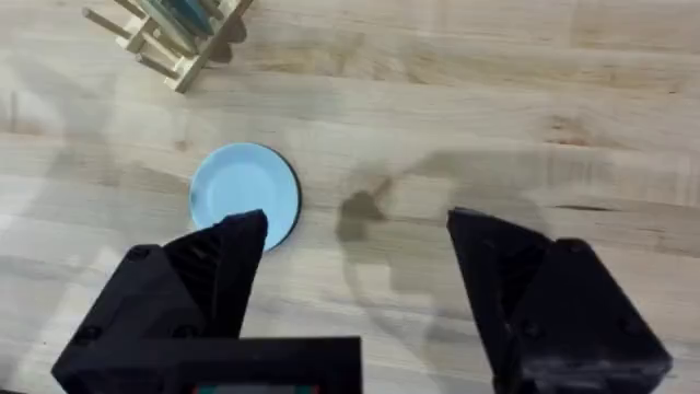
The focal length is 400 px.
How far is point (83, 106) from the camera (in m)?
0.434
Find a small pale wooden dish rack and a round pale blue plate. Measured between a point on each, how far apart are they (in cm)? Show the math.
Small pale wooden dish rack: pixel (139, 45), depth ≈ 42.0 cm
Round pale blue plate: pixel (244, 181), depth ≈ 41.0 cm
Offset in the image plane ≈ 18.2 cm
Depth offset = 42.0 - 41.0 = 1.0 cm
Total distance = sqrt(offset in the image plane^2 + depth offset^2) = sqrt(18.2^2 + 1.0^2) = 18.2 cm
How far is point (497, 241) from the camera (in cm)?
15.7
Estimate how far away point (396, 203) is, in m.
0.397
